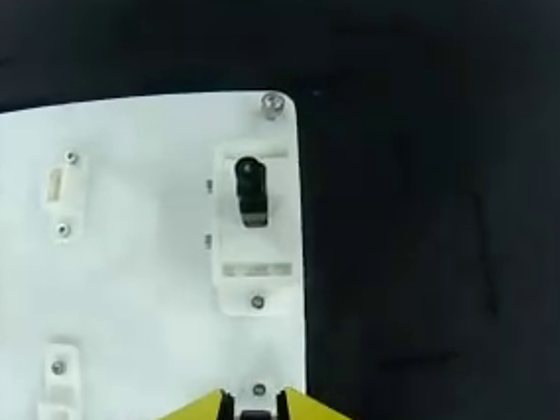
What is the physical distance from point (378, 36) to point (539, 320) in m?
0.16

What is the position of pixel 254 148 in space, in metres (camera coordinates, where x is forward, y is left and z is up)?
(0.145, 0.009, 0.022)

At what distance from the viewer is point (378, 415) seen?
0.14m

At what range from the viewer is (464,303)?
6.21 inches

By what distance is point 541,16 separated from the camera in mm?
212

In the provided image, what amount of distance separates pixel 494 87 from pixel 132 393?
0.22 m

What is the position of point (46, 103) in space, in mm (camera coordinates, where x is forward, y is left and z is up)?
(176, 113, 55)

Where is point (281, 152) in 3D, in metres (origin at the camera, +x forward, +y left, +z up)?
(0.145, -0.001, 0.020)

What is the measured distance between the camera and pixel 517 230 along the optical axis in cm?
16.8

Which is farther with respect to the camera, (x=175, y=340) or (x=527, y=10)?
(x=527, y=10)

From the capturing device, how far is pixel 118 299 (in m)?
0.15

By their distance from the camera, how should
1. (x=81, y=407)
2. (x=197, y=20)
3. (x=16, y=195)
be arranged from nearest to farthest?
(x=81, y=407) → (x=16, y=195) → (x=197, y=20)

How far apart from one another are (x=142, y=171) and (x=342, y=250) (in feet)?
0.28

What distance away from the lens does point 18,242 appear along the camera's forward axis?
0.15 metres

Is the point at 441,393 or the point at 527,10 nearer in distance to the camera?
the point at 441,393

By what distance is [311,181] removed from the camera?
0.17 meters

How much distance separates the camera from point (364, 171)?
0.17 metres

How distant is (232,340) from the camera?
0.474ft

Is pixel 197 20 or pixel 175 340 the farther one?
pixel 197 20

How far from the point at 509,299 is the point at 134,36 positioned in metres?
0.22

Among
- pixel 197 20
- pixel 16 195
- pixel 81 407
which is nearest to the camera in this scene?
pixel 81 407

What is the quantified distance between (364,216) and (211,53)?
103 millimetres

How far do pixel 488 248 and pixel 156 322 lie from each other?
141mm
